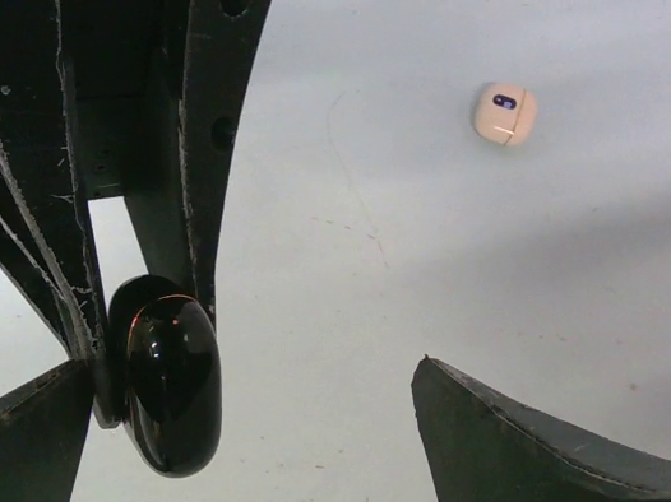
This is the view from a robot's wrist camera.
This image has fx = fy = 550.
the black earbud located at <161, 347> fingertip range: 29 millimeters
